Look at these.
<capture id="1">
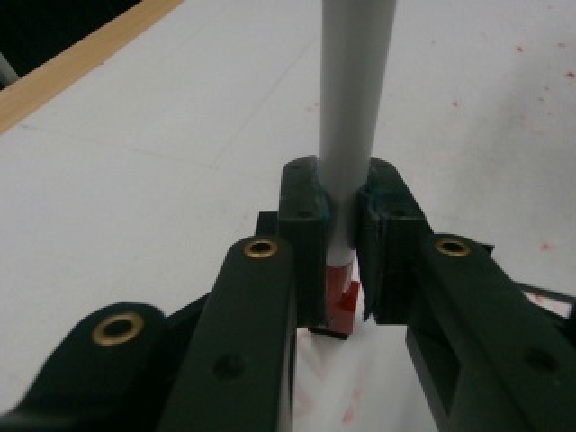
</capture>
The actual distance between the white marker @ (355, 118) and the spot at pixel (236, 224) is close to 11.1 cm.
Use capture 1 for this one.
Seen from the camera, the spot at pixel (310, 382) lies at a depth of 12.6 cm.
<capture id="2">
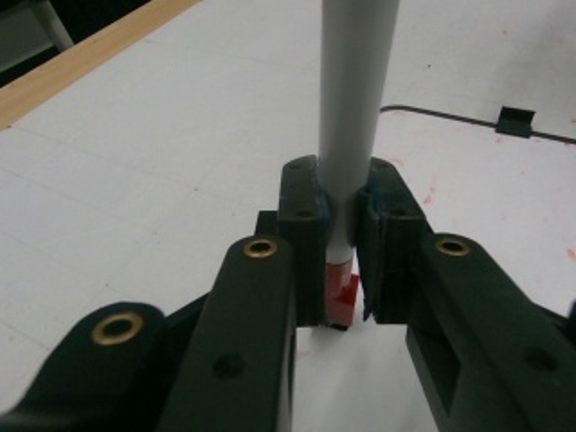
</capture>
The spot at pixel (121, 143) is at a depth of 23.2 cm.
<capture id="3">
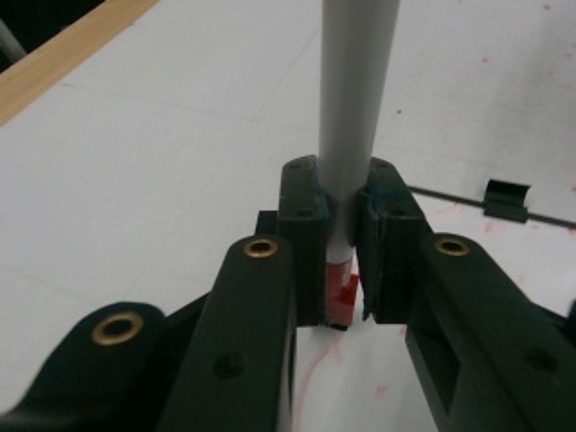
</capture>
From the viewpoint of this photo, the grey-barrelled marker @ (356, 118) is 7.9 cm away.
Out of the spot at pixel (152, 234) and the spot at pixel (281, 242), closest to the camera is the spot at pixel (281, 242).
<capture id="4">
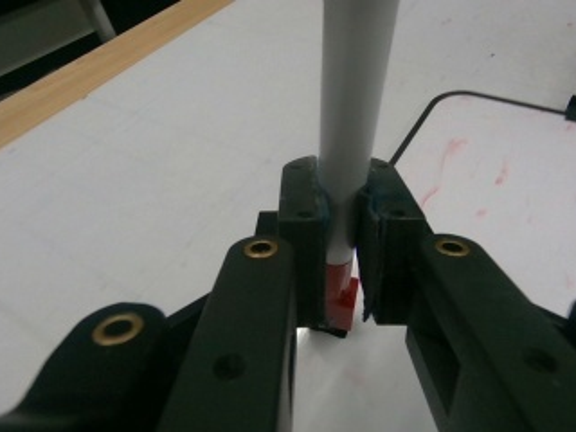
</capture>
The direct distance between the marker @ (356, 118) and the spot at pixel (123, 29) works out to 169.9 cm.
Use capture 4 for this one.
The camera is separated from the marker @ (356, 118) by 7.9 cm.
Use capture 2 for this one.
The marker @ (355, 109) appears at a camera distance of 7.8 cm.
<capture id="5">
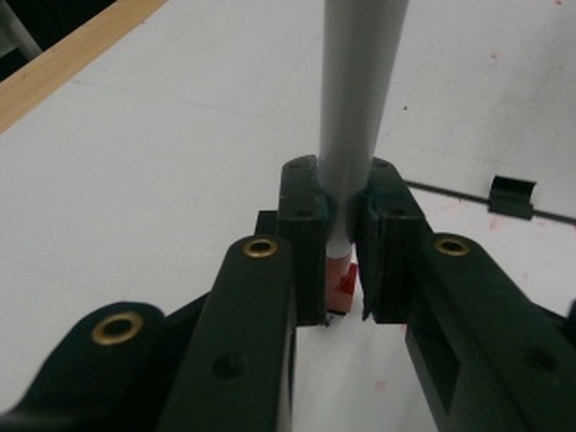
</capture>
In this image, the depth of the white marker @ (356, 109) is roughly 7.3 cm.
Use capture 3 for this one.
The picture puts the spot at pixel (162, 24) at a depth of 31.2 cm.
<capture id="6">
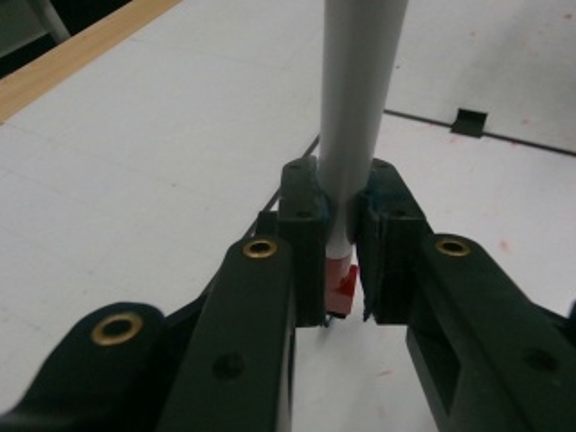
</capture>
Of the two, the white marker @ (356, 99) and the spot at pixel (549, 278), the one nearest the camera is the white marker @ (356, 99).
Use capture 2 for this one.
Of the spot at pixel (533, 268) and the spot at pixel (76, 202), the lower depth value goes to the spot at pixel (533, 268).
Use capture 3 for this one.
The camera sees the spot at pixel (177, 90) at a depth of 25.1 cm.
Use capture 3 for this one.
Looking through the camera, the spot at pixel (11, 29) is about 131.7 cm away.
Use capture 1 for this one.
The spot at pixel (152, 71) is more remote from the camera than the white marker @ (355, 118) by 21.6 cm.
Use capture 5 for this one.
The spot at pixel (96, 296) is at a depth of 16.6 cm.
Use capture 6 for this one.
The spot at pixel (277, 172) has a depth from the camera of 21.1 cm.
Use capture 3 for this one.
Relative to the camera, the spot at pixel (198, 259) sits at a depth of 16.8 cm.
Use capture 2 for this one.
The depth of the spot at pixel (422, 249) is 7.5 cm.
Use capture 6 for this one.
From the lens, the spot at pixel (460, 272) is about 6.6 cm away.
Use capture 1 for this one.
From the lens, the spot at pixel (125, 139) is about 24.1 cm away.
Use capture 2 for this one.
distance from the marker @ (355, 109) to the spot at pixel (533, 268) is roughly 10.7 cm
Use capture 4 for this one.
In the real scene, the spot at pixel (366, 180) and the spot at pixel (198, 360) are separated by 6.0 cm, point to point.
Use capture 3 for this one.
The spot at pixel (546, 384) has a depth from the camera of 4.5 cm.
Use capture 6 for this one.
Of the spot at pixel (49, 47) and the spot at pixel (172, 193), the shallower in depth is the spot at pixel (172, 193).
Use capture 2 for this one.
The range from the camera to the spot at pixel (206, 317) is 6.1 cm.
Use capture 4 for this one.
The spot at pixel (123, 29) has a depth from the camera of 150.4 cm.
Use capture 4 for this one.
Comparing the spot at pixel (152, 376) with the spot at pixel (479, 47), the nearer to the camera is the spot at pixel (152, 376).
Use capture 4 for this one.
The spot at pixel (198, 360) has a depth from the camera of 5.3 cm.
